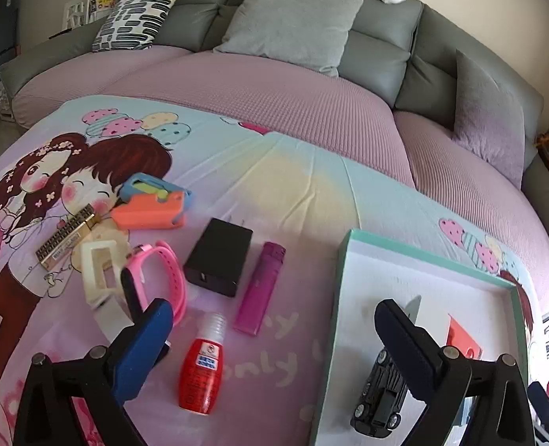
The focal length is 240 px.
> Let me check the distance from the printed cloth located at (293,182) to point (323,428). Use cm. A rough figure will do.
Approx. 24 cm.
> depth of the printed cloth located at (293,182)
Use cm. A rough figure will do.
Approx. 27 cm.
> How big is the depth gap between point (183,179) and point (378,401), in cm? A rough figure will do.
Approx. 12 cm.
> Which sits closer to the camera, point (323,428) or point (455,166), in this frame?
Point (323,428).
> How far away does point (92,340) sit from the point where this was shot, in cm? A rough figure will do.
Approx. 13 cm.
